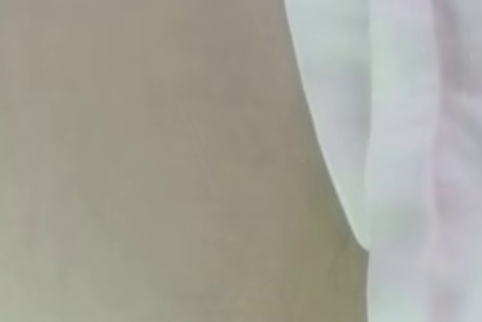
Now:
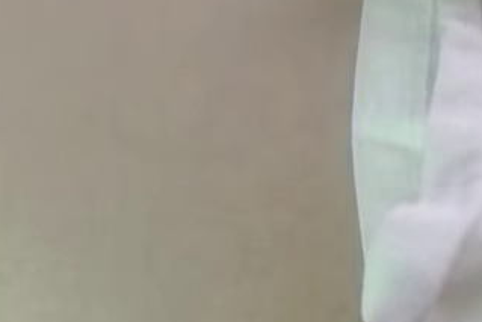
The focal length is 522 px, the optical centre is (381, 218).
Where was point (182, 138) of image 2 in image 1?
out of view
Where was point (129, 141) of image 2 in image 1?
[32, 5]
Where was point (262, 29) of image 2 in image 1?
out of view
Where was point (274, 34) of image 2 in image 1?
out of view
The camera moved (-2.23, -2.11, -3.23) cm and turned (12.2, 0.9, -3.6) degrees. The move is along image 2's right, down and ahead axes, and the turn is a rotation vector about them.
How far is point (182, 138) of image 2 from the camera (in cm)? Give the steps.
Match in image 1: out of view, so can't triangulate
Depth by eye ~ 18.9 cm
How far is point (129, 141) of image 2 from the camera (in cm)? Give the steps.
Match in image 1: (32, 5)
Lens distortion: too large to triangulate
Depth by eye ~ 18.7 cm
